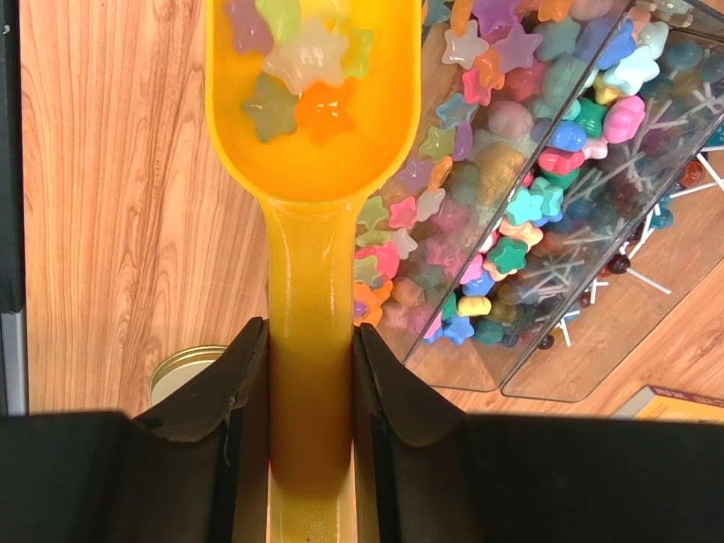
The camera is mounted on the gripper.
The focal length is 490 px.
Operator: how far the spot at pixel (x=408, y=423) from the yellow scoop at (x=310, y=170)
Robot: 6.2 centimeters.
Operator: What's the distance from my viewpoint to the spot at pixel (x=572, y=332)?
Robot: 40.4 centimeters.
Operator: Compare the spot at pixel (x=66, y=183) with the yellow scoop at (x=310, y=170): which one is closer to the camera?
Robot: The yellow scoop at (x=310, y=170).
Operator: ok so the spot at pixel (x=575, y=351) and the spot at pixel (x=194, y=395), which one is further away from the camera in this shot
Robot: The spot at pixel (x=575, y=351).
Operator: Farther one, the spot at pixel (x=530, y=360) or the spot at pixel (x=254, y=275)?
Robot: The spot at pixel (x=530, y=360).
